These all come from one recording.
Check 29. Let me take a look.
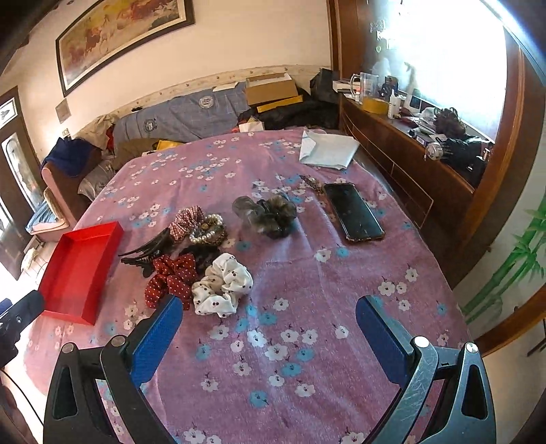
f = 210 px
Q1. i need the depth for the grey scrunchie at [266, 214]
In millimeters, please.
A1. roughly 320 mm

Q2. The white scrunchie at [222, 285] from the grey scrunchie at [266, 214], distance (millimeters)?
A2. roughly 126 mm

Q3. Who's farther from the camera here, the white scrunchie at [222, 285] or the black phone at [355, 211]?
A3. the black phone

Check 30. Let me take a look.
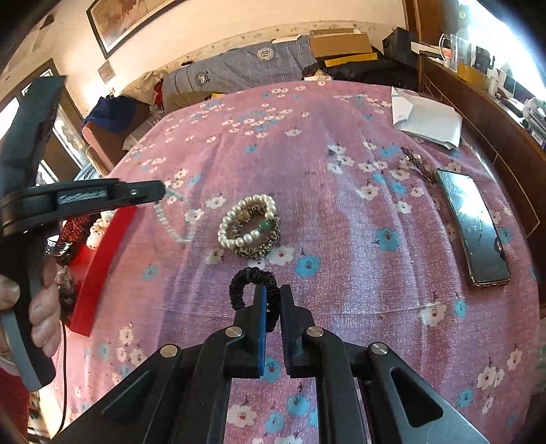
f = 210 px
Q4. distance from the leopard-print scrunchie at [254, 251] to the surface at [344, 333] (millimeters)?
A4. roughly 112 mm

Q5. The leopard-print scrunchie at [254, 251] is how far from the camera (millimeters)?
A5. roughly 201 mm

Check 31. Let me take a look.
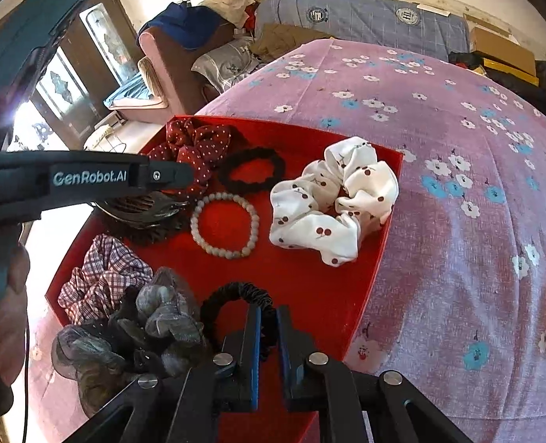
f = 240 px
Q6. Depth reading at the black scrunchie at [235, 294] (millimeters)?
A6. roughly 135 mm

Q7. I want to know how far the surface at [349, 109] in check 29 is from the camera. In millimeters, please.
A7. roughly 837 mm

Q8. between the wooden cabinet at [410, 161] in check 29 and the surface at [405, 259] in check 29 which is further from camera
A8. the wooden cabinet at [410, 161] in check 29

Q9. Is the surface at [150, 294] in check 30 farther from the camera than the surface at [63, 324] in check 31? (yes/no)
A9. yes

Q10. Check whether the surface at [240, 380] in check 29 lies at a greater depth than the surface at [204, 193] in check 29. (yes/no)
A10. no

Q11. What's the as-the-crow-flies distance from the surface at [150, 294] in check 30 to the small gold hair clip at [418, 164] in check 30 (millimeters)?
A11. roughly 372 mm

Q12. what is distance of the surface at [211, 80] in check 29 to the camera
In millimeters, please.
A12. roughly 1418 mm

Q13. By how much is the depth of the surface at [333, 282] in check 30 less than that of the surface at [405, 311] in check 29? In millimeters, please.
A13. 59 mm

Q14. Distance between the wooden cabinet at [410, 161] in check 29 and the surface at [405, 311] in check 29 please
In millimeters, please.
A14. roughly 448 mm

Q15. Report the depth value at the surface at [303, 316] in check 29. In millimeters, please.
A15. roughly 253 mm

